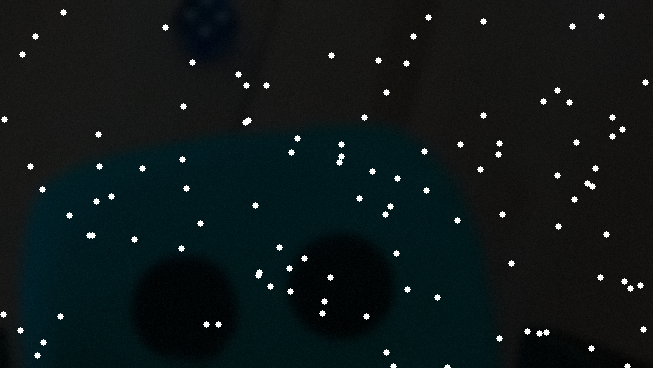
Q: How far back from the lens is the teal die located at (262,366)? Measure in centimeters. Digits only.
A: 10.7
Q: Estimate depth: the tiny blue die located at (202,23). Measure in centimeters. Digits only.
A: 18.8
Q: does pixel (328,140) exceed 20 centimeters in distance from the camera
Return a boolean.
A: false
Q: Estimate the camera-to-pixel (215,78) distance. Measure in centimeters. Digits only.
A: 19.9
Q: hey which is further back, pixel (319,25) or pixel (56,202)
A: pixel (319,25)
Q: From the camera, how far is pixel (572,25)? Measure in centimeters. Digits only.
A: 22.1
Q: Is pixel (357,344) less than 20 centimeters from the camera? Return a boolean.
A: true
